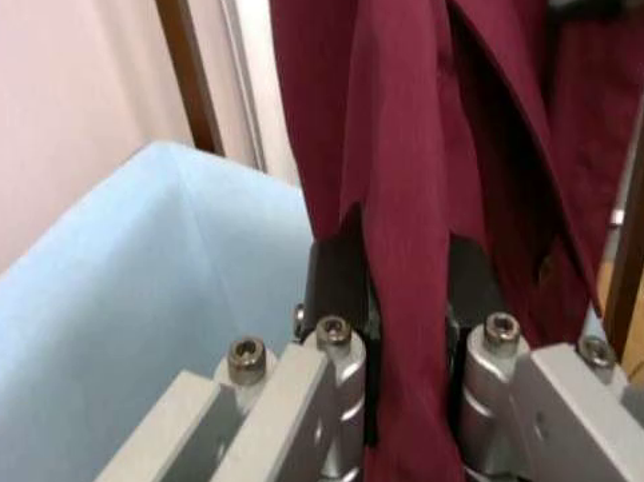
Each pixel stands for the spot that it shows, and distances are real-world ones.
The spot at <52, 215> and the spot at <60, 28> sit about twenty centimetres from each other.
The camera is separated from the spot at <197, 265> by sixty-four centimetres.
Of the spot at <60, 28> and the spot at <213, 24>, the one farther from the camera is the spot at <213, 24>.
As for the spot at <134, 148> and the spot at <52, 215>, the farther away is the spot at <134, 148>.
